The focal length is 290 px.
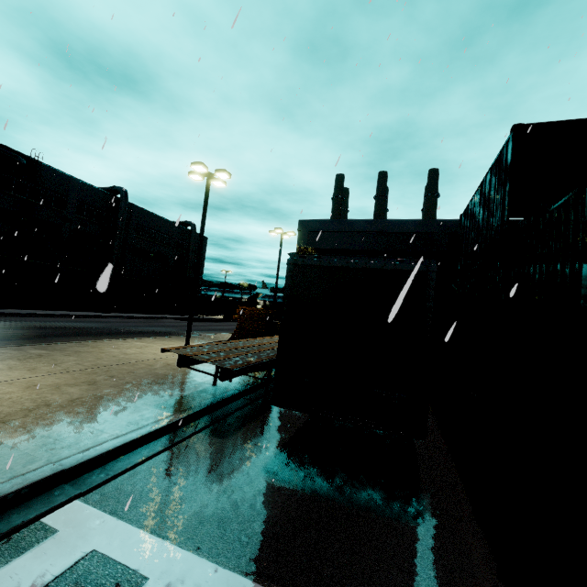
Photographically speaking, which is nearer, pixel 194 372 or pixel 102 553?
pixel 102 553

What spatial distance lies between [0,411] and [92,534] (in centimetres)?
444

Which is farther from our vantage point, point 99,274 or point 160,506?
point 99,274

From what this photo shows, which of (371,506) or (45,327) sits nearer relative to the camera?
(371,506)

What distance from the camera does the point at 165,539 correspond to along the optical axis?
3625mm

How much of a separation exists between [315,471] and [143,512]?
9.66 feet

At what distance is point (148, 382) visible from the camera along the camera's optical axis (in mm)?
9328

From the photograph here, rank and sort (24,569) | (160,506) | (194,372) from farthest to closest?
(194,372) > (160,506) > (24,569)

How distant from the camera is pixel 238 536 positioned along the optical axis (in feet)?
12.6

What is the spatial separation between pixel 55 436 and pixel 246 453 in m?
3.50

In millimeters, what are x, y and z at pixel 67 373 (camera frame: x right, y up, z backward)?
(-7131, -2531, -9258)

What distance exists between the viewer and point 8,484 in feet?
12.7

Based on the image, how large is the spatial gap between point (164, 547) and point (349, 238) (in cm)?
2348

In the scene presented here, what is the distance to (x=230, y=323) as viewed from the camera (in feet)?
158

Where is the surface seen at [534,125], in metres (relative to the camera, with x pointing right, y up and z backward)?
(5.81, 4.06, -7.08)

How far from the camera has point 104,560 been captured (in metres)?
3.25

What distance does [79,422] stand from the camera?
5.99 m

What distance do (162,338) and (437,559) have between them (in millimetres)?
18703

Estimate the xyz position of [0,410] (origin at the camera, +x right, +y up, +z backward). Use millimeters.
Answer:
(-6131, -2447, -6141)

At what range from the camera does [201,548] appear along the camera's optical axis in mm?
3582

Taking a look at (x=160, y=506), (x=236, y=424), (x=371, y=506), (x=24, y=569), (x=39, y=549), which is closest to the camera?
(x=24, y=569)

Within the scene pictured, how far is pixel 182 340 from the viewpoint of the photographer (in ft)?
63.8

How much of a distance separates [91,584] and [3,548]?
3.99 ft
